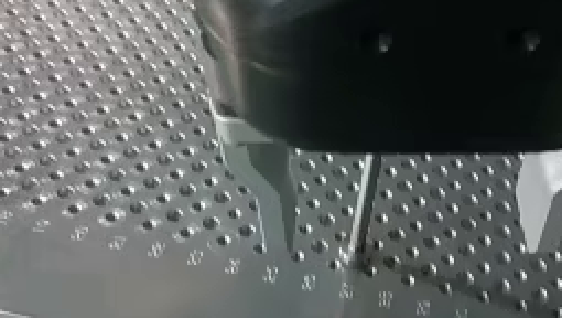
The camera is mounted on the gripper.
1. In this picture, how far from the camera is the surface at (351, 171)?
40.2 cm.
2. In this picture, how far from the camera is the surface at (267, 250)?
35.3 cm.
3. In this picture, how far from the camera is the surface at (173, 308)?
32.5 cm.
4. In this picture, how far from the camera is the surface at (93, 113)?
42.8 cm.
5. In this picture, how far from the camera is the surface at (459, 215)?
37.9 cm.
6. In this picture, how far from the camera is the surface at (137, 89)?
44.8 cm.
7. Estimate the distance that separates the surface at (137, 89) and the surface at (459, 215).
22.0 cm.
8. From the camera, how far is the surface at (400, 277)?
34.5 cm.
